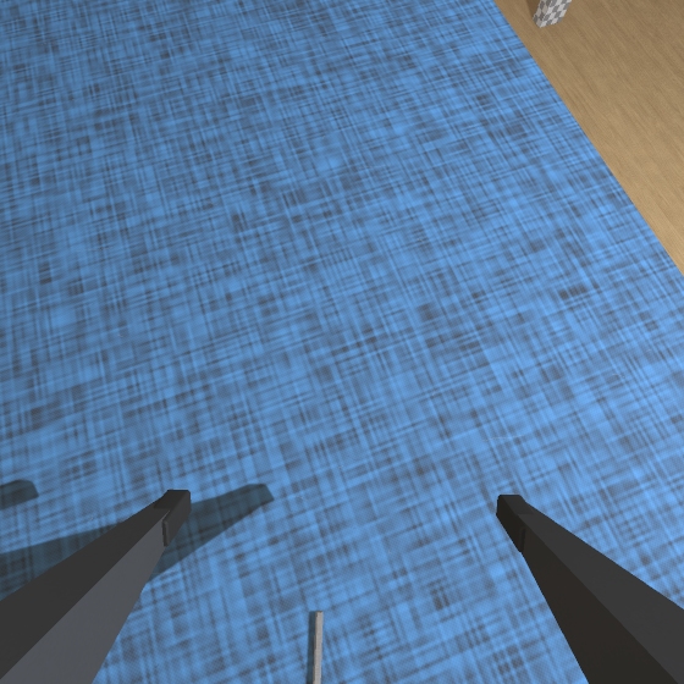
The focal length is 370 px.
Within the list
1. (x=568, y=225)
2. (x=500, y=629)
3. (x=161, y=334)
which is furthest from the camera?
(x=568, y=225)

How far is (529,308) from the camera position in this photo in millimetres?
219

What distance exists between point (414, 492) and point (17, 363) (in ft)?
0.752

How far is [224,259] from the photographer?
0.747ft

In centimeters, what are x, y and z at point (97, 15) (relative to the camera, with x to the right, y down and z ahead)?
(-19.0, -25.4, 28.9)

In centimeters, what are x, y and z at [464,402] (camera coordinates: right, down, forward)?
(6.7, 3.3, 20.3)

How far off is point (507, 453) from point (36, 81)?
1.320ft

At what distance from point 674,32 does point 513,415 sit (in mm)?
2331

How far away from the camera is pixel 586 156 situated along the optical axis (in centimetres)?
25.1

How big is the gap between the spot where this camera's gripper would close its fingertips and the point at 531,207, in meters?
0.219

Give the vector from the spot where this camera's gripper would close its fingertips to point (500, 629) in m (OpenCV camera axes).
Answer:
(0.073, 0.080, 0.048)

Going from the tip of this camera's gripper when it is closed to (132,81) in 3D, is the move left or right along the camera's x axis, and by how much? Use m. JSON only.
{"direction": "left", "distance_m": 0.152}

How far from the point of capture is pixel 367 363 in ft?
0.686

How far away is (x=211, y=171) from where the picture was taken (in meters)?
0.246

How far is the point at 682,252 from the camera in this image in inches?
49.86

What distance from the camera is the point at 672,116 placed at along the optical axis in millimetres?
1439

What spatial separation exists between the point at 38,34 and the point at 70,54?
3.5 cm

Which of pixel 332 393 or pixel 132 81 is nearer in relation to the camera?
pixel 332 393

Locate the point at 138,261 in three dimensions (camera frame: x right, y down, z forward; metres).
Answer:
(-0.124, -0.049, 0.227)

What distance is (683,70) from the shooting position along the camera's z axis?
150.9 cm

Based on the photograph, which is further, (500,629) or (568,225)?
(568,225)

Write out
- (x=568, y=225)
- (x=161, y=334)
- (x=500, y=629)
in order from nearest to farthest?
(x=500, y=629) < (x=161, y=334) < (x=568, y=225)

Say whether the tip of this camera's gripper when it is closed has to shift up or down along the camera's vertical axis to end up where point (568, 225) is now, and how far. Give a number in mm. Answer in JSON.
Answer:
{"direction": "up", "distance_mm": 128}

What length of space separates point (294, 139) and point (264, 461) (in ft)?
0.688

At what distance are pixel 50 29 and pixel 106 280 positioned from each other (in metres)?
0.226

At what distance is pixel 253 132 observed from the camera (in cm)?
25.6
